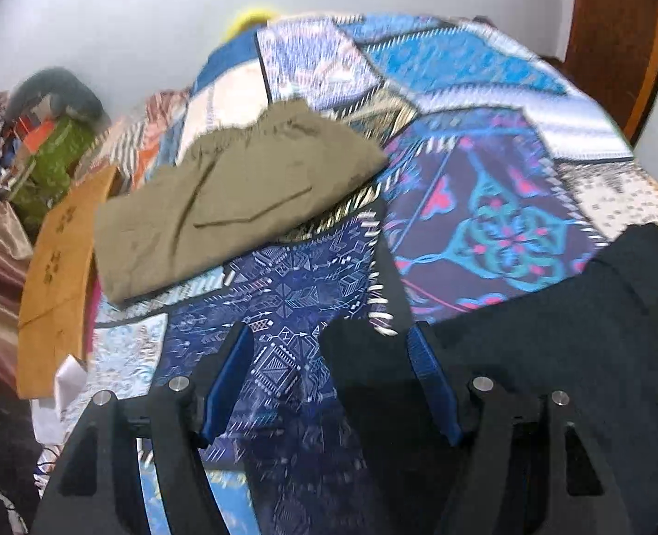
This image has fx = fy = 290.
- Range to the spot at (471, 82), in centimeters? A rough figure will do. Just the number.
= 24
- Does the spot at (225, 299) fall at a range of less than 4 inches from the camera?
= Nope.
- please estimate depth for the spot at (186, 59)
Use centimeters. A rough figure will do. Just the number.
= 95
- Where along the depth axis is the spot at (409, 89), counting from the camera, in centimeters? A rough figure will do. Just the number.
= 27
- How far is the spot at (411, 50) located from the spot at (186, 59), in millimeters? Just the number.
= 1187
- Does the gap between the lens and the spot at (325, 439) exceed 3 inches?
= Yep.
